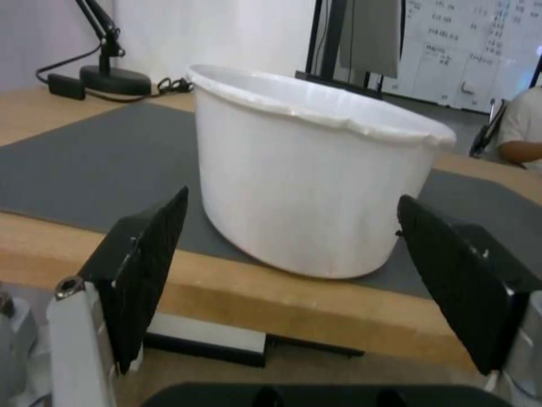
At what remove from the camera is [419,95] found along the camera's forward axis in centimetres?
271.9

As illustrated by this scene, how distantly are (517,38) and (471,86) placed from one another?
18.15 inches

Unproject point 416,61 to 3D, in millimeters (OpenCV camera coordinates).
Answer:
(1410, -1035, 2643)

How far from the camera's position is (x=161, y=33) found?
0.75 m

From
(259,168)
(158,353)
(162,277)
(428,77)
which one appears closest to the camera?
(162,277)

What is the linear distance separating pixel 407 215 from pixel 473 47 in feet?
10.83

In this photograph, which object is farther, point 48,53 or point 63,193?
point 48,53

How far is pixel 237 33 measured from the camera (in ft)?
2.47

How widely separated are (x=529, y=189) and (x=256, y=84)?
66.5 centimetres

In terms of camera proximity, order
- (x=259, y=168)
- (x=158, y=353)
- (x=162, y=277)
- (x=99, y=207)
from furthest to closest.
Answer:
(x=158, y=353)
(x=99, y=207)
(x=259, y=168)
(x=162, y=277)

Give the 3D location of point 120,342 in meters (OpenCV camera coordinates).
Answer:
(-0.043, 0.030, 0.079)

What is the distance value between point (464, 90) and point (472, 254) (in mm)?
3325

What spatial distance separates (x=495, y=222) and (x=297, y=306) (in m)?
0.36

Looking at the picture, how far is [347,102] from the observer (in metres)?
0.34

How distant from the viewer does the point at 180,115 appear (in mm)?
533

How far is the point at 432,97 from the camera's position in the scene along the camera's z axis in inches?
107.11

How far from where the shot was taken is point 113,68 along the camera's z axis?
2.150ft

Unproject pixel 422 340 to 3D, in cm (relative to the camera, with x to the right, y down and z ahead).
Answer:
(11.4, 7.7, 20.6)

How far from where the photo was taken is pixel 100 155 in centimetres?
31.1

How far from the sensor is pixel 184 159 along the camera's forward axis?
353mm

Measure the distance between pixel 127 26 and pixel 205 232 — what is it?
0.71 metres

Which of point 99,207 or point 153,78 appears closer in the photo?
point 99,207

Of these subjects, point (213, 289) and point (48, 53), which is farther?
point (48, 53)
